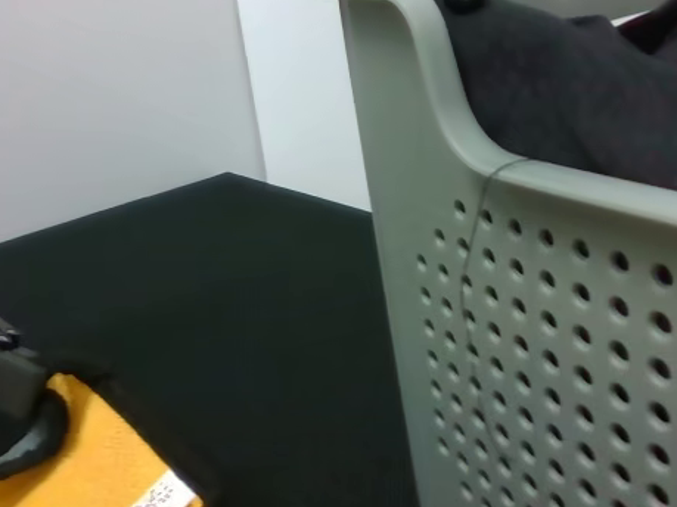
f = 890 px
<question>please estimate depth for pixel [86, 211]</question>
<answer>0.793 m.</answer>
<question>How far away from the viewer does pixel [260, 174] sit?</question>
<answer>0.891 m.</answer>
<question>Range to pixel [273, 406]?</question>
<answer>0.467 m.</answer>
<question>How long would a straight line from pixel [406, 59] to pixel [260, 174] be?</question>
<answer>0.690 m.</answer>
<question>Compute the depth of pixel [285, 283] in camera coordinates.</question>
<answer>0.619 m.</answer>
<question>Say how far pixel [273, 406] is from pixel [285, 283].</question>
<answer>0.164 m.</answer>
<question>What's the camera depth reading for pixel [620, 252]?</question>
<answer>0.176 m.</answer>
<question>What's the z-distance of pixel [406, 59] from the camera?</question>
<answer>0.209 m.</answer>
